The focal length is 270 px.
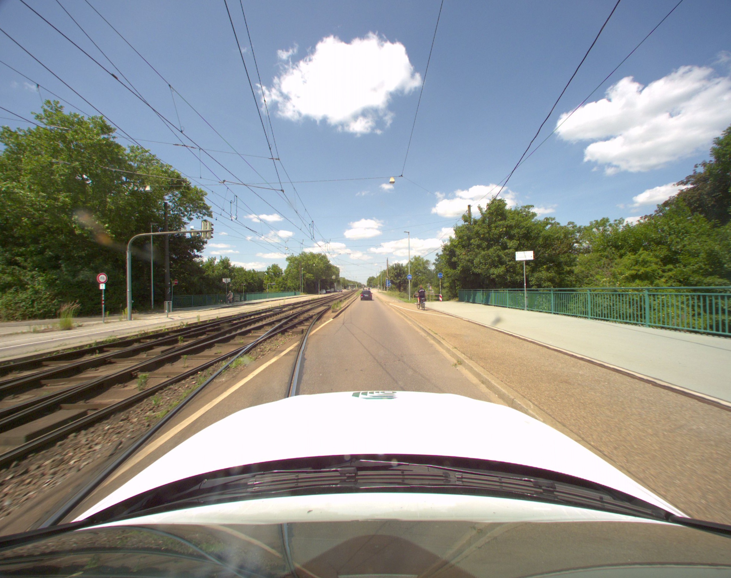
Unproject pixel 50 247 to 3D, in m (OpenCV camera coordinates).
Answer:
(-30.04, -3.71, 25.66)

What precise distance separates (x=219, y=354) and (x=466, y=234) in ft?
71.0

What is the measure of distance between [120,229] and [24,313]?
10187mm

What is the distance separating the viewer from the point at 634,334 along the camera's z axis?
7958 mm

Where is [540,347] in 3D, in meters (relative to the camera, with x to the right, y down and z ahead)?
(4.22, 1.47, 6.80)

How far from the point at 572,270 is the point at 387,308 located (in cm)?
1554

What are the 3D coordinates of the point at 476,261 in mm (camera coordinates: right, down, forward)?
(8190, -1951, 21203)

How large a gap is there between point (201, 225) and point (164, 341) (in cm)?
1095

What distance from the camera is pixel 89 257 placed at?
25.5 m

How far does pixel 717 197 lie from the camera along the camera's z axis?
20.7 metres

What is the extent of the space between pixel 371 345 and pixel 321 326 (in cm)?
421

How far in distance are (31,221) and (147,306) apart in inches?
431

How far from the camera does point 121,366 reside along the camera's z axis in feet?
20.6

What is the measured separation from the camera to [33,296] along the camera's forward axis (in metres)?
22.4

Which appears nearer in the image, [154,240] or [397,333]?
[397,333]

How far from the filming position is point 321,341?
7910 mm

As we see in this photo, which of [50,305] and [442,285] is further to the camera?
[442,285]

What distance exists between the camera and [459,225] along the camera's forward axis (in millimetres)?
25650

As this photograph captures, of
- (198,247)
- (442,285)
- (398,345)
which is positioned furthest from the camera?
(442,285)

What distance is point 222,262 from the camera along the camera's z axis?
4098 centimetres

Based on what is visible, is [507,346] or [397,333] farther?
[397,333]

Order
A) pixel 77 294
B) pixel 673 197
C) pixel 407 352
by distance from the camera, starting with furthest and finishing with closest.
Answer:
pixel 77 294
pixel 673 197
pixel 407 352

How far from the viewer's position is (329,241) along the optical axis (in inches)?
1197
